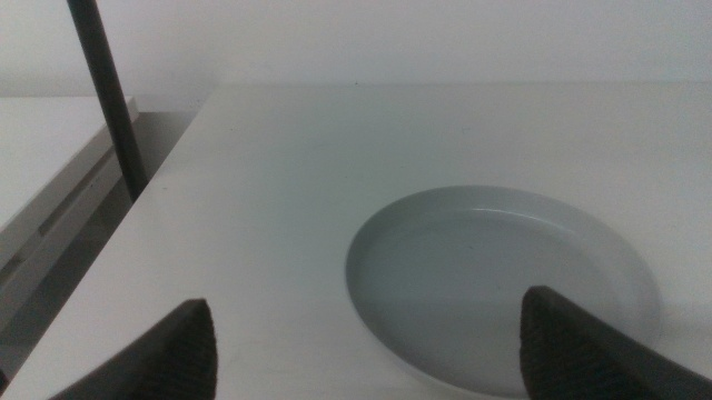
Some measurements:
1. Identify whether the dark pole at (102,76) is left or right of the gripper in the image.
left
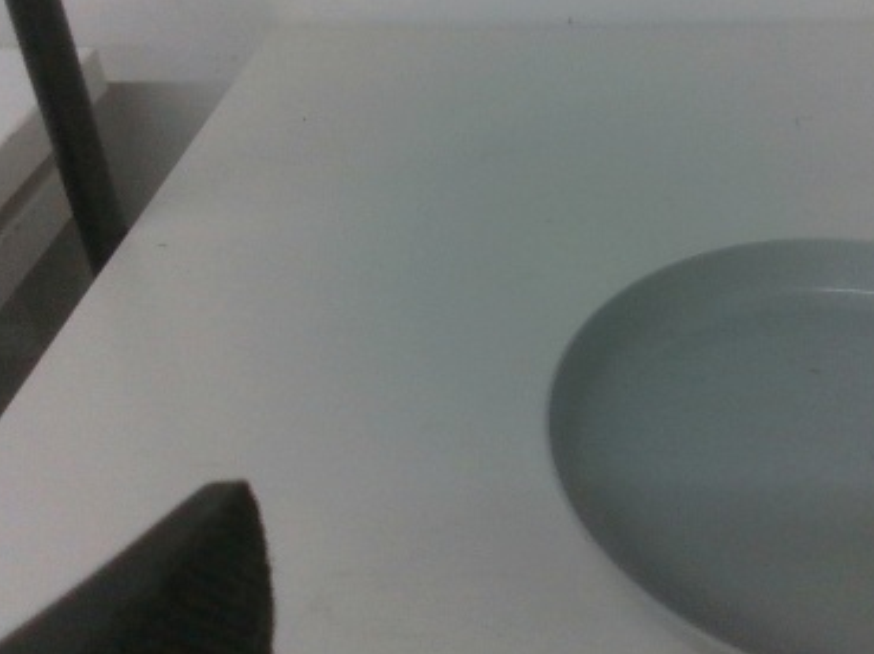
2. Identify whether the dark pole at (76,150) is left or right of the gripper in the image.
left
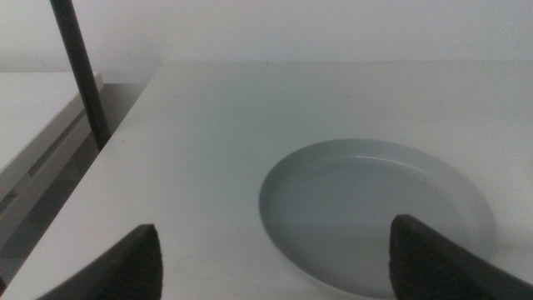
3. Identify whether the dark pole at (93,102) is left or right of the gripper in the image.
left
